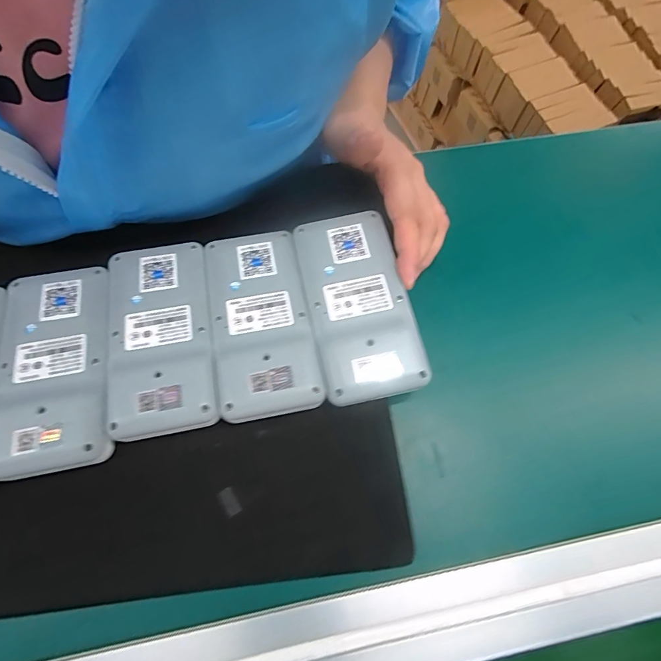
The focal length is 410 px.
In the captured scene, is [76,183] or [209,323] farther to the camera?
[209,323]

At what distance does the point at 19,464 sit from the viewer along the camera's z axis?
215 millimetres

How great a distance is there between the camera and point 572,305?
1.678ft

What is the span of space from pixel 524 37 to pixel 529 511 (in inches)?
36.87

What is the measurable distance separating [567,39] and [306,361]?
100.4 centimetres

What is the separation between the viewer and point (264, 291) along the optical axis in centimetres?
26.2

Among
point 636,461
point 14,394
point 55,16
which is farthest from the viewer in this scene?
point 636,461

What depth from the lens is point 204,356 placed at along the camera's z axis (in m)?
0.244

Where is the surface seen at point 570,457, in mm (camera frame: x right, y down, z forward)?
(271, 141, 490)

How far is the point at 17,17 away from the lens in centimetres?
15.5

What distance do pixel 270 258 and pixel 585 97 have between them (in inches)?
34.43

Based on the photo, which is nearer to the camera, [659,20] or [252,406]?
[252,406]

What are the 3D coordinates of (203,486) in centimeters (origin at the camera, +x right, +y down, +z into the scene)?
(-7.2, 8.6, 23.3)

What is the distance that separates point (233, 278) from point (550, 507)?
44.6 centimetres

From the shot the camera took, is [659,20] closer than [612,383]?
No

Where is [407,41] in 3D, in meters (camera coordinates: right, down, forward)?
(0.062, -0.238, 0.322)

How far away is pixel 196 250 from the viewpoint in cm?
27.0

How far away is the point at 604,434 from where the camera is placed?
472 millimetres

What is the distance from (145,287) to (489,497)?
18.48 inches

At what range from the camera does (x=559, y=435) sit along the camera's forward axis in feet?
1.648

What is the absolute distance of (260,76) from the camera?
197 millimetres

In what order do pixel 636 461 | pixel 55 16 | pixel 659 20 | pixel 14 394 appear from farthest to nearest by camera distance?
pixel 659 20
pixel 636 461
pixel 14 394
pixel 55 16

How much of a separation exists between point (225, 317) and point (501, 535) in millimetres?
428
